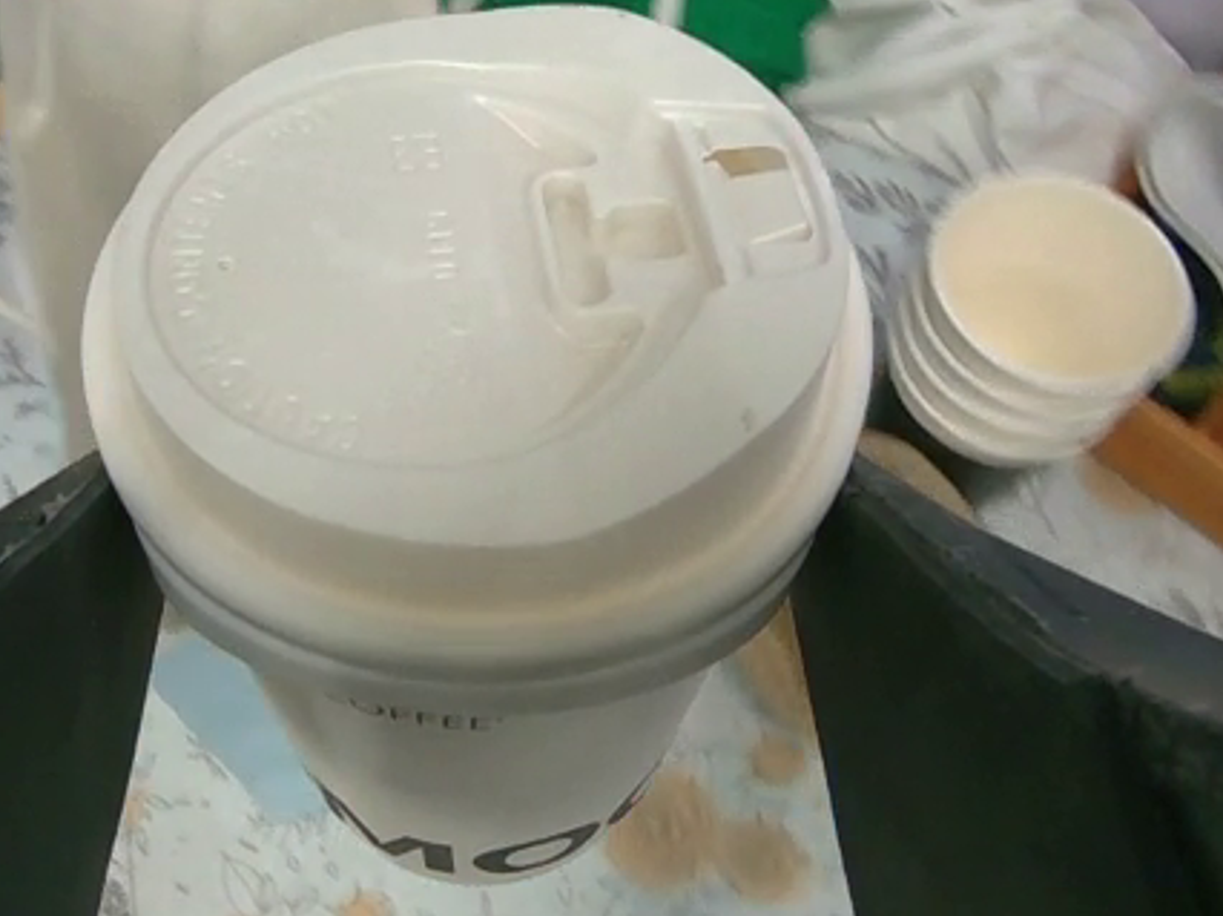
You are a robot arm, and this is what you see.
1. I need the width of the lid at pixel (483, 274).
That'd be about 6.9 cm.
